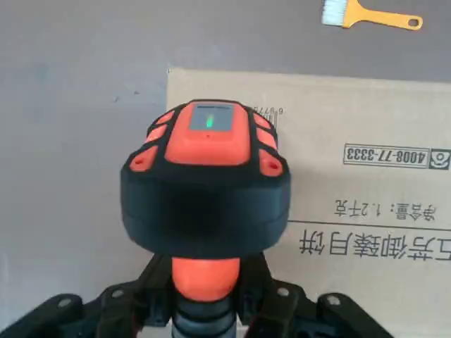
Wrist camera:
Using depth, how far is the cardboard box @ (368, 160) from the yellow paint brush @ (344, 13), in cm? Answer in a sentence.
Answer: The straight-line distance between the cardboard box @ (368, 160) and the yellow paint brush @ (344, 13) is 30.6 cm.
